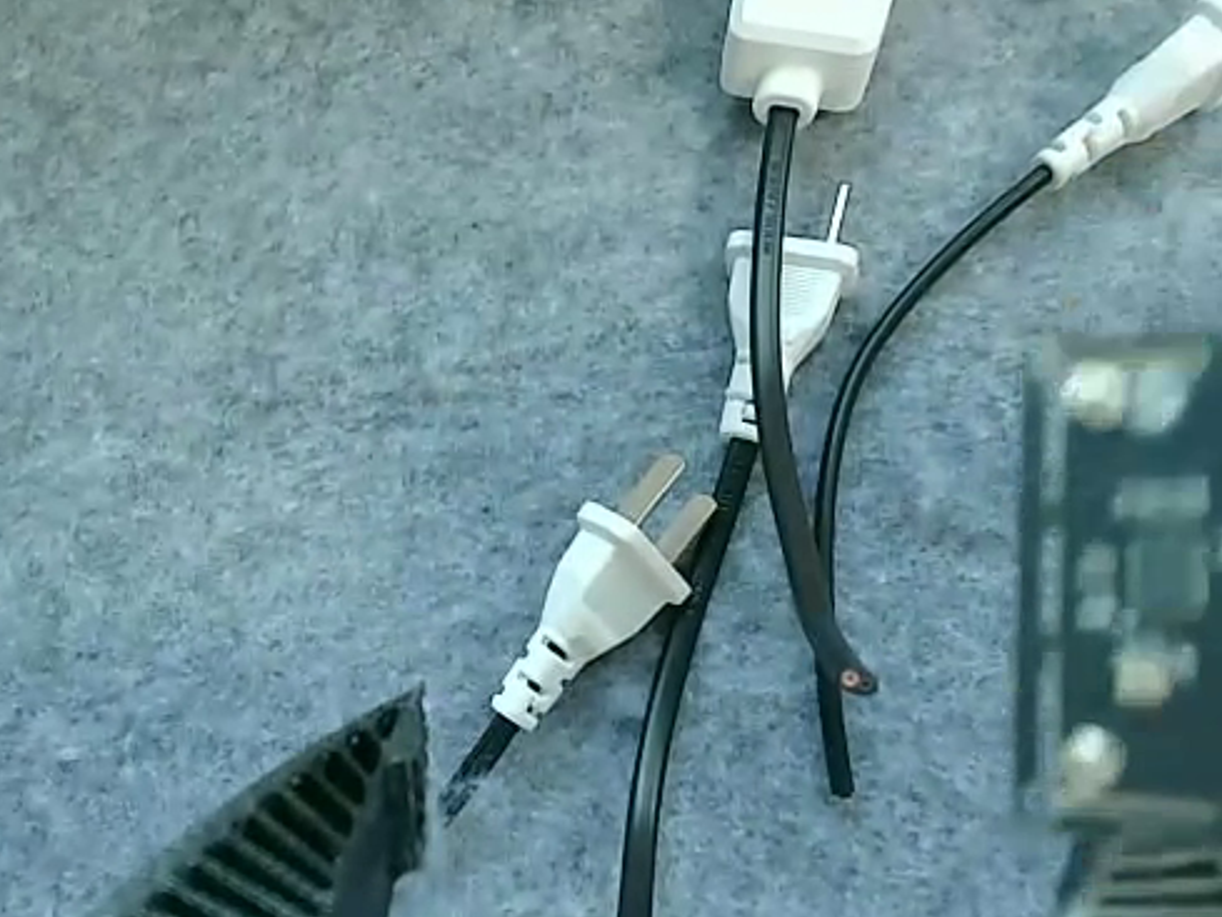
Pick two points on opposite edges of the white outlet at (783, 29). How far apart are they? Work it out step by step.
Actual size: about 3.3 cm
Opposite edges: (727, 20), (880, 45)
Size in the image = sqrt((880 - 727)^2 + (45 - 20)^2) = 155 px
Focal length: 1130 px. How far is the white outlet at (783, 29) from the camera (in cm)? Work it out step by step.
Depth = focal length * actual size / size in the image = 1130 * 3.3 / 155 = 24.1 cm
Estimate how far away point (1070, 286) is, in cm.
23.7
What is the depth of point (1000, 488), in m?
0.23
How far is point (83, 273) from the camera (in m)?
0.28
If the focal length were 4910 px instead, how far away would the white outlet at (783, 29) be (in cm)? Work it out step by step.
Depth = focal length * actual size / size in the image = 4910 * 3.3 / 155 = 104.5 cm
